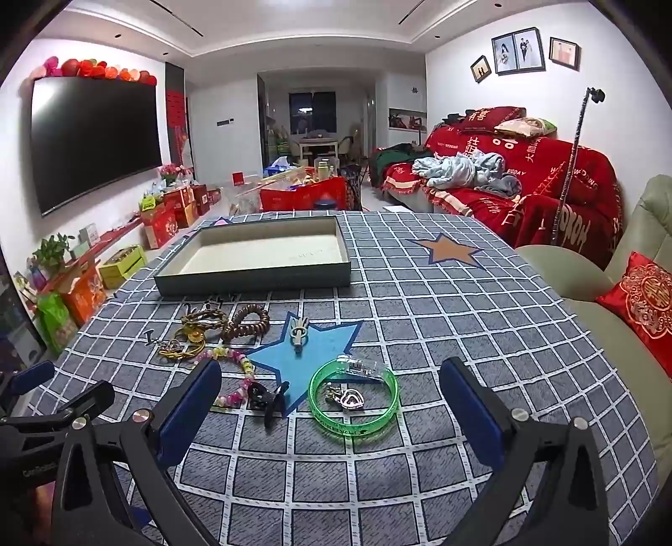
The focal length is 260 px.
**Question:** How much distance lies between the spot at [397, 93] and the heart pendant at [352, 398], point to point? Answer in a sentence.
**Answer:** The real-world distance between the spot at [397, 93] and the heart pendant at [352, 398] is approximately 527.9 centimetres.

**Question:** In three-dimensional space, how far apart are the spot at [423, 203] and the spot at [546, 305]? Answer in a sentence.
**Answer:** The direct distance between the spot at [423, 203] and the spot at [546, 305] works out to 163.5 centimetres.

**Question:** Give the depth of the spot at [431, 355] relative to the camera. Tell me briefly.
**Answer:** The spot at [431, 355] is at a depth of 24.0 centimetres.

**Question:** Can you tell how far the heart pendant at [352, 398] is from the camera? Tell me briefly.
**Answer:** The depth of the heart pendant at [352, 398] is 20.1 centimetres.

